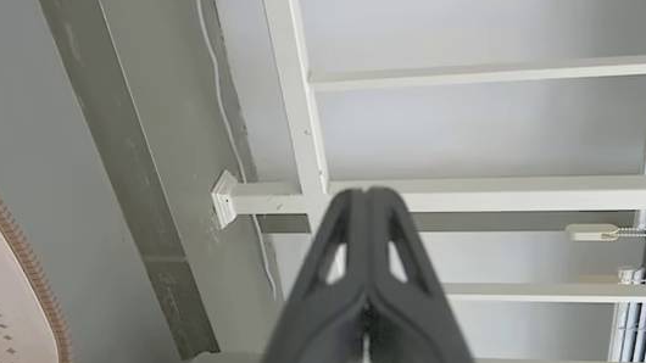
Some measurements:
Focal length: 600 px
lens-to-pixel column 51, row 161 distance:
70.2 centimeters.
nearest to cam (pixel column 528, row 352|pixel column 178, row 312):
Pixel column 178, row 312.
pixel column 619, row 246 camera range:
104.8 centimeters.
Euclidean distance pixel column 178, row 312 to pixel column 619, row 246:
76.7 centimeters.
